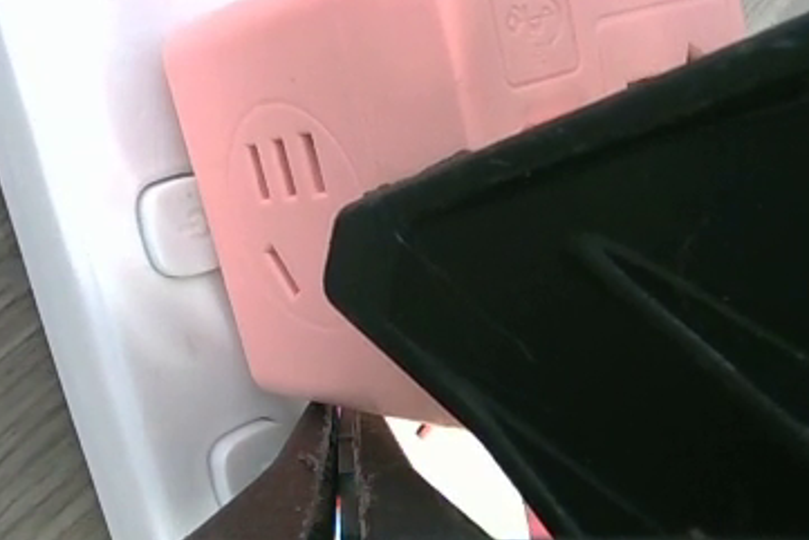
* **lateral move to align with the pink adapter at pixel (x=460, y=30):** Right: 0.013 m.
